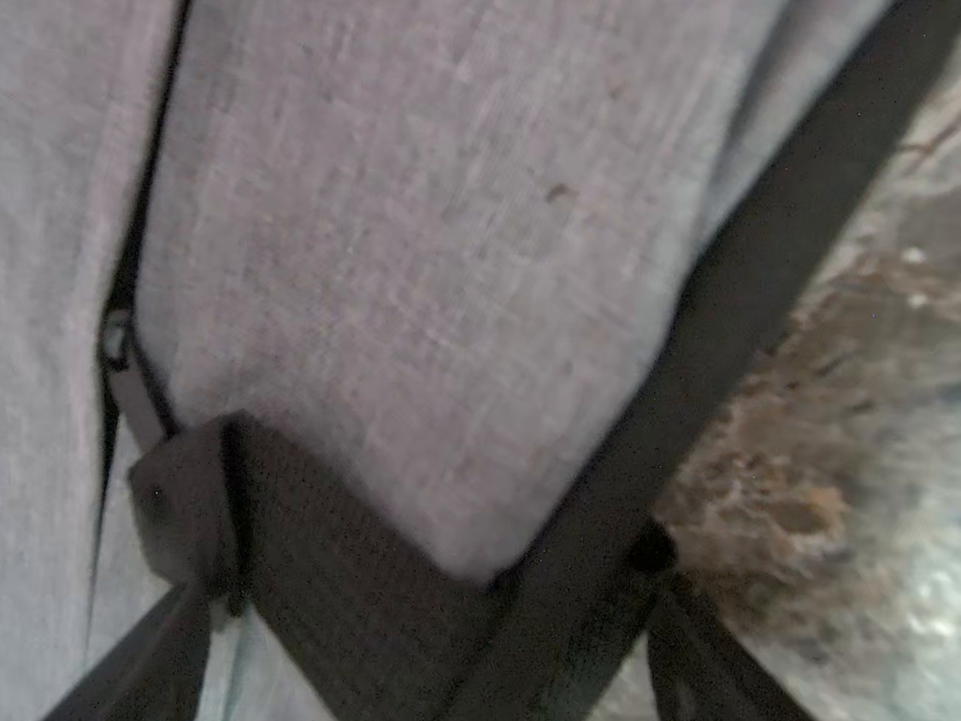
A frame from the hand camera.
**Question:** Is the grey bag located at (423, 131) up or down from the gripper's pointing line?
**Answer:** up

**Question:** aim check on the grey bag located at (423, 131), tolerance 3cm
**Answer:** no

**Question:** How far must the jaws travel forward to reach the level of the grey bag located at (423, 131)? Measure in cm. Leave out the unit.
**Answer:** 1.4

